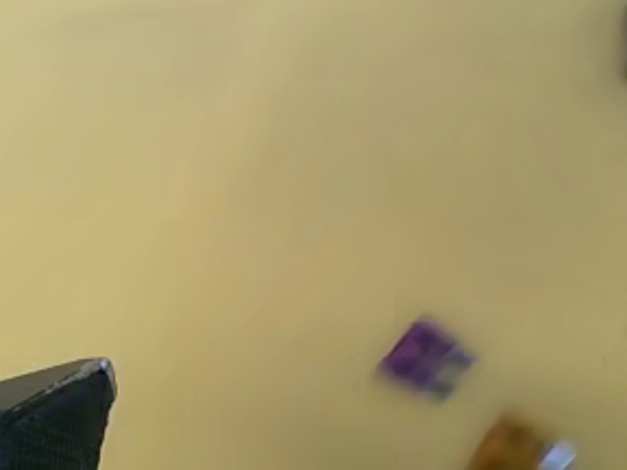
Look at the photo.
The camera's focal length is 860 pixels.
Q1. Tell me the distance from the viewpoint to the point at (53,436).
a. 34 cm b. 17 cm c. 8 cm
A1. c

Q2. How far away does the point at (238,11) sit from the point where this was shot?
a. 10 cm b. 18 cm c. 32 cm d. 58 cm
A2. c

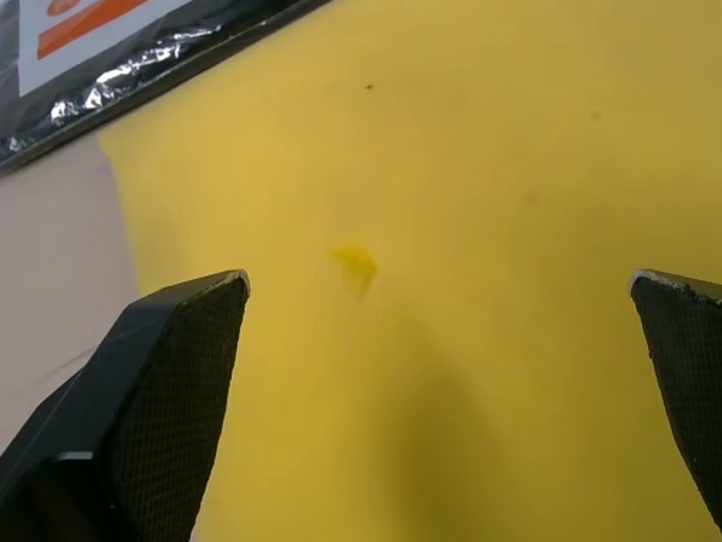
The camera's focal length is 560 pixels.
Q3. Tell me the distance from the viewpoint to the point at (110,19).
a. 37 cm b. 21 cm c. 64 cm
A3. a

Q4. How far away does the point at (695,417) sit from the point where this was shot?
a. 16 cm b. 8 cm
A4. b

